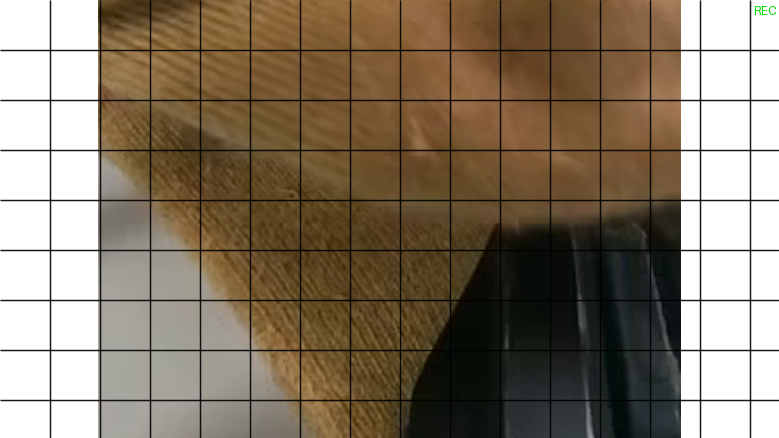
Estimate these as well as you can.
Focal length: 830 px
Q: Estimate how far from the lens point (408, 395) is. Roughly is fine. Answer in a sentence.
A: The depth is 8 cm.
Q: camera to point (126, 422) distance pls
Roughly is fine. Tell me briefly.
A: Roughly 11 cm from the viewpoint.
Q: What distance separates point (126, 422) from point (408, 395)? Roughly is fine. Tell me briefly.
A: Close to 4 cm.
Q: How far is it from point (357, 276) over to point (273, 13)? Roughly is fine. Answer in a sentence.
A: I get 3 cm.
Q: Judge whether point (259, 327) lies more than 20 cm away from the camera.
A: no
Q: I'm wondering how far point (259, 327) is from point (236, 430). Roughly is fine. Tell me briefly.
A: Straight line: 2 cm.
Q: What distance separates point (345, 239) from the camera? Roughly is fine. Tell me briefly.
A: Approximately 9 cm.
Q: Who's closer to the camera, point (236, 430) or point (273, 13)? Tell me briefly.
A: Closer: point (273, 13)
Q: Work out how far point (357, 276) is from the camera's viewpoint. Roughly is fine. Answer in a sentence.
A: Point (357, 276) sits about 9 cm away.
